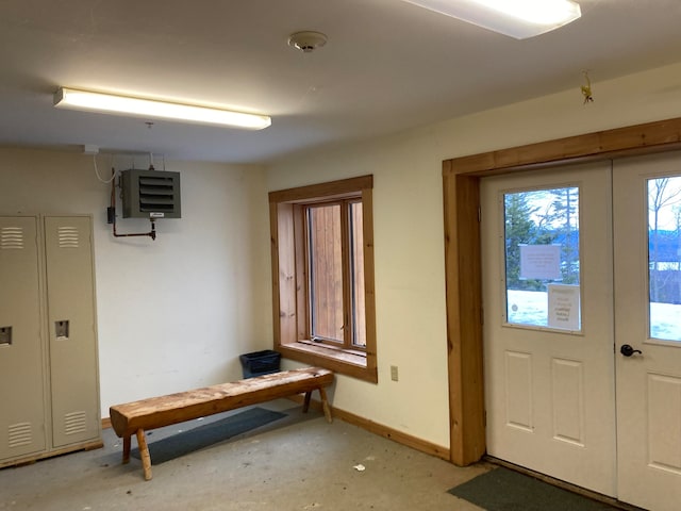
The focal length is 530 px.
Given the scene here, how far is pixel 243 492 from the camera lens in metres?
3.21

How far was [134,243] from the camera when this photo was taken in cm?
458

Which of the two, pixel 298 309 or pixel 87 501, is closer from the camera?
pixel 87 501

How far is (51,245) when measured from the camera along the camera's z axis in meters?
3.82

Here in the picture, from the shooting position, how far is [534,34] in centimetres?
192

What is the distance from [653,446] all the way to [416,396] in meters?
1.50

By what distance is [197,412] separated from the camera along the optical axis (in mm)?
3732

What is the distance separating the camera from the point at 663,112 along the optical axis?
2482 mm

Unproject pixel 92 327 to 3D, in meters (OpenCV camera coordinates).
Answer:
(-1.88, 0.54, 3.99)

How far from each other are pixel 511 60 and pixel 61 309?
3449mm

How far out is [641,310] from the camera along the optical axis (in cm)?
278

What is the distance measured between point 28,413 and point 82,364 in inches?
18.3

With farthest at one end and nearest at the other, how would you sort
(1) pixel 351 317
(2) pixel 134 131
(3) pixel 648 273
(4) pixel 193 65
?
(1) pixel 351 317 → (2) pixel 134 131 → (3) pixel 648 273 → (4) pixel 193 65

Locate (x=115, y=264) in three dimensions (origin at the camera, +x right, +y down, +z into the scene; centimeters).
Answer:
(-192, 8, 448)

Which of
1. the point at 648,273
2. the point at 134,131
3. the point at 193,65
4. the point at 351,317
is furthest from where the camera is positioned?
the point at 351,317

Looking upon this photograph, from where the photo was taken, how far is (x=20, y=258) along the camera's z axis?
371cm

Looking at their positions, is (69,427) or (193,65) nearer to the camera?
(193,65)

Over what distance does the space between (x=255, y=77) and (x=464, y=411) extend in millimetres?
2425

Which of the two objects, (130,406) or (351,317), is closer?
(130,406)

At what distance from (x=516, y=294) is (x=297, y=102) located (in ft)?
5.92

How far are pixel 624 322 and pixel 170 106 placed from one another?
274cm

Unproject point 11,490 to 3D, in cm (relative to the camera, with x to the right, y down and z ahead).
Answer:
(-208, 148, 332)

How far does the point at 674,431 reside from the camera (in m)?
2.69
